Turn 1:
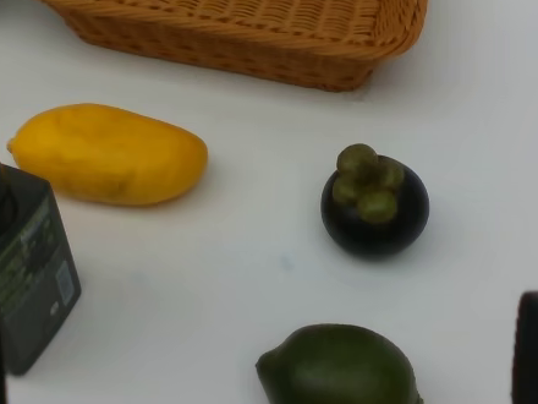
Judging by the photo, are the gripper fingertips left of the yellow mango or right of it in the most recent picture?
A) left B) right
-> B) right
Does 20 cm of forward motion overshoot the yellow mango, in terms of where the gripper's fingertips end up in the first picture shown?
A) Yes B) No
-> B) No
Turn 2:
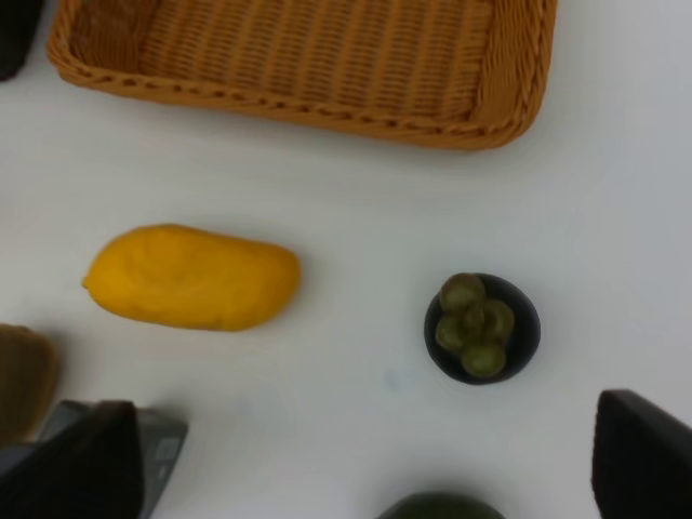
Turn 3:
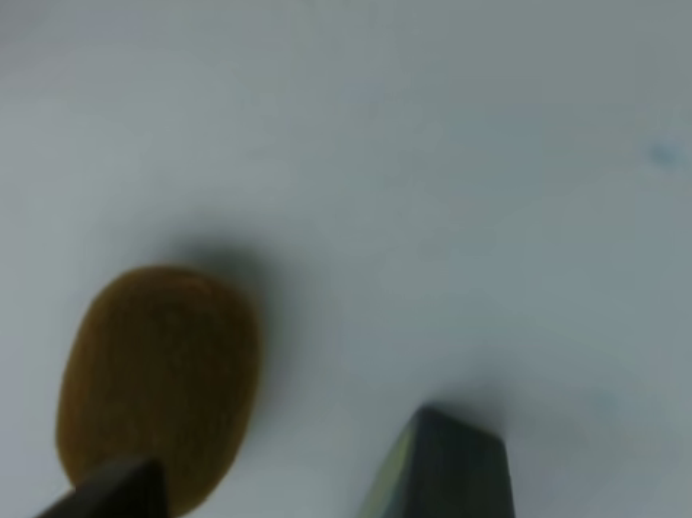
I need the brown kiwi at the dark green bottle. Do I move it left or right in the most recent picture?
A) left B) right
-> B) right
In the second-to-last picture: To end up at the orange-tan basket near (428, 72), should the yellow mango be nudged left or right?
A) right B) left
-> A) right
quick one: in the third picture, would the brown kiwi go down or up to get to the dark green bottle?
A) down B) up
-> A) down
